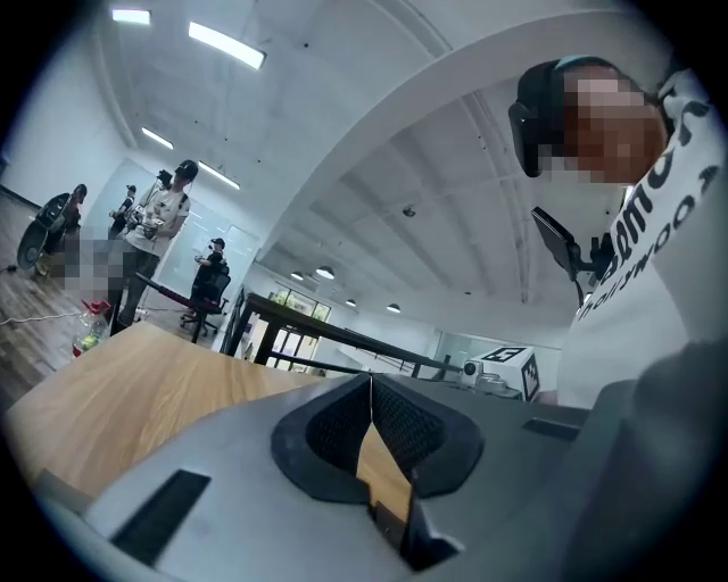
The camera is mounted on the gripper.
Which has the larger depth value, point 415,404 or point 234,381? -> Farther: point 234,381
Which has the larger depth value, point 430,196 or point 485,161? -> Farther: point 430,196
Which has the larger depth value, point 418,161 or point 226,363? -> Farther: point 418,161
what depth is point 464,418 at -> Somewhere near 5.5 centimetres.
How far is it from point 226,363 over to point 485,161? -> Around 309.8 centimetres, point to point.
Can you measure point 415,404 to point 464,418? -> Estimated: 2.3 centimetres.
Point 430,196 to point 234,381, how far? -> Roughly 314.6 centimetres in a straight line.
